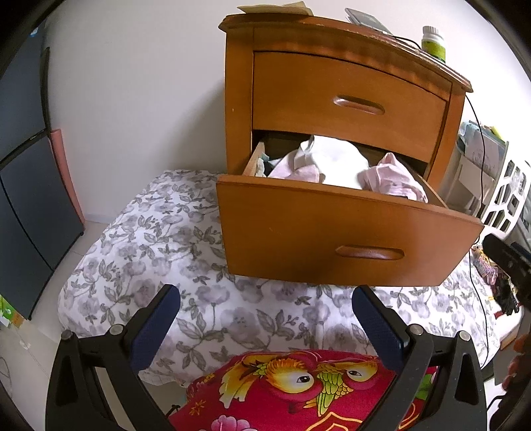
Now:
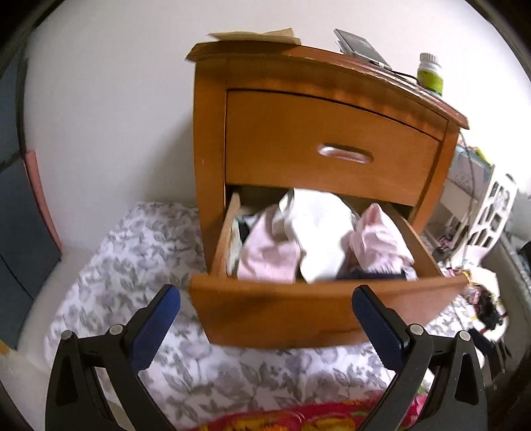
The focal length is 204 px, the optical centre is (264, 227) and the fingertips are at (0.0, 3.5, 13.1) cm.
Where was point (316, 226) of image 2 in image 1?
[334, 161]
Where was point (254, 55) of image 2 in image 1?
[275, 24]
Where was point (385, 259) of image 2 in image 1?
[399, 189]
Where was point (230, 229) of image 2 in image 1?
[256, 163]
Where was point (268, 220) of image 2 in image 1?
[290, 159]
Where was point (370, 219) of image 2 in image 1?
[384, 161]
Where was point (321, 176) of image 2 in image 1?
[338, 125]
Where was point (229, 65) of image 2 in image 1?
[255, 32]
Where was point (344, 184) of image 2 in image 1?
[359, 133]
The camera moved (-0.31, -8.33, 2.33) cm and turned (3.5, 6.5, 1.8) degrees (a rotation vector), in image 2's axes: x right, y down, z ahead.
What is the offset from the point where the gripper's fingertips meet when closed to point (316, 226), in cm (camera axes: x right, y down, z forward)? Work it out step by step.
Same point in image 1: (334, 161)
Lens distortion: too large to triangulate
Depth by eye ≈ 27.5 cm
Right of the camera ≈ 7.2 cm
Down from the camera ≈ -0.2 cm
Offset = (right, down, depth) - fingertips = (7.2, -0.2, 27.5) - (0.0, 3.5, 13.1) = (7.2, -3.7, 14.4) cm
Between the fingers? no
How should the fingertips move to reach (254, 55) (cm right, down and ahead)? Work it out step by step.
Same point in image 1: (275, 24)
Lens distortion: too large to triangulate
Depth by eye ≈ 18.7 cm
Right of the camera ≈ -1.3 cm
Down from the camera ≈ -21.6 cm
Offset = (right, down, depth) - fingertips = (-1.3, -21.6, 18.7) - (0.0, 3.5, 13.1) = (-1.3, -25.1, 5.6) cm
Between the fingers? no
